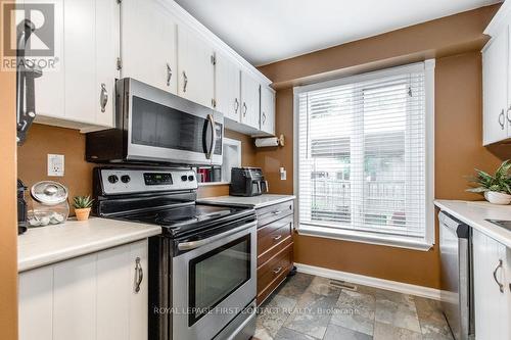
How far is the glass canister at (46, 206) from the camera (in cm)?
122.4
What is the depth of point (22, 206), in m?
1.032
